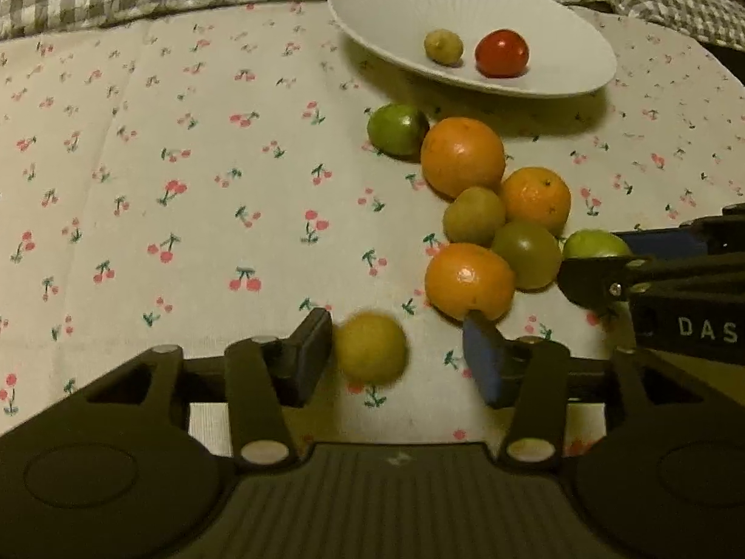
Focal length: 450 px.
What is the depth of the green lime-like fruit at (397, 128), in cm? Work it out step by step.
Actual span ≈ 2.7 cm
Endpoints: (387, 153), (407, 104)
Span in pixels = √((407 − 387)² + (153 − 104)²) = 53 px
Distance from the camera = focal length × actual span ÷ span in pixels = 450 × 2.7 ÷ 53 = 22.9 cm
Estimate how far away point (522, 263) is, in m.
0.18
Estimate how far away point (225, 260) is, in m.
0.18
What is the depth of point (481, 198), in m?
0.20
